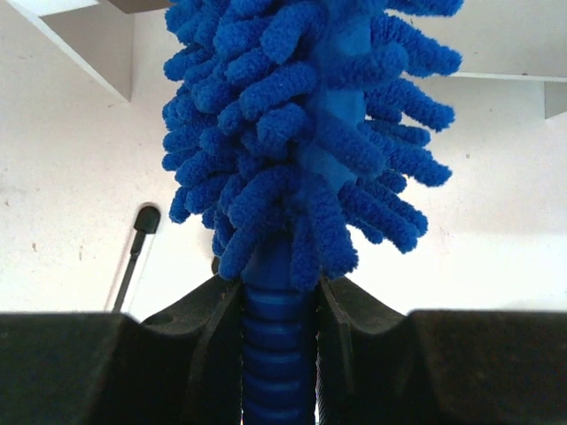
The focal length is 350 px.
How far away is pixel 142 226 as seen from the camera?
41.8 cm

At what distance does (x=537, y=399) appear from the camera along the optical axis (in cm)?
2.9

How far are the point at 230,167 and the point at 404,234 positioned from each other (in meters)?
0.054

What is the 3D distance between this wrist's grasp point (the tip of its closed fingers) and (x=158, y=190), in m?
0.328

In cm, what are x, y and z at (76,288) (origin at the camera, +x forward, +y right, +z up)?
(42.3, -25.4, -9.3)

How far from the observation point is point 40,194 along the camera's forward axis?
42.5 centimetres

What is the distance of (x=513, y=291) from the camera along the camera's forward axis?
0.460 m

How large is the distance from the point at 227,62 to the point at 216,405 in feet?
0.283

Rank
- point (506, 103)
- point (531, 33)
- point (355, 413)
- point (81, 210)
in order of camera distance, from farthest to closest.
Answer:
point (506, 103) → point (81, 210) → point (531, 33) → point (355, 413)

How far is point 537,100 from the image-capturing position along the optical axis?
47.3 centimetres

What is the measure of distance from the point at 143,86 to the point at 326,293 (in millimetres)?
432

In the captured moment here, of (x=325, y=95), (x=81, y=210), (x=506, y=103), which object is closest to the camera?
(x=325, y=95)

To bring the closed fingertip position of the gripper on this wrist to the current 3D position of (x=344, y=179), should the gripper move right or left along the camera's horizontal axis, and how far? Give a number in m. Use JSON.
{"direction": "right", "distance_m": 0.019}

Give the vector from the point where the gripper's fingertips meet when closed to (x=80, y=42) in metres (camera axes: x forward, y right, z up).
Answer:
(0.167, -0.185, 0.174)

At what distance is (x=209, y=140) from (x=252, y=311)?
0.054 meters

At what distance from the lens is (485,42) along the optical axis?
342 millimetres

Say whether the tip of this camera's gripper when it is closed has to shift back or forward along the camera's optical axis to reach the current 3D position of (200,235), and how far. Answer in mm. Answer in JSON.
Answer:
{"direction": "forward", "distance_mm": 286}

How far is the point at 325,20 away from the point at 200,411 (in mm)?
93

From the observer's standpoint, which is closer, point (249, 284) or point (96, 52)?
point (249, 284)

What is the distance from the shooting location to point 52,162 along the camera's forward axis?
0.427m

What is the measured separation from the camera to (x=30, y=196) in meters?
0.424

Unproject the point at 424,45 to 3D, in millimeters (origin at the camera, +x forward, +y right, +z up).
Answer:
(94, 38, 45)

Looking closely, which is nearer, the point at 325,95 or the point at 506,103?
the point at 325,95

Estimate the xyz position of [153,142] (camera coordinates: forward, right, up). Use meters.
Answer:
(0.437, -0.164, 0.088)

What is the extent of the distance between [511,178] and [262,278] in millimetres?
482

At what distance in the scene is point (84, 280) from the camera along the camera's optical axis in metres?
0.424

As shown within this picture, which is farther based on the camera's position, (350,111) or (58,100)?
(58,100)
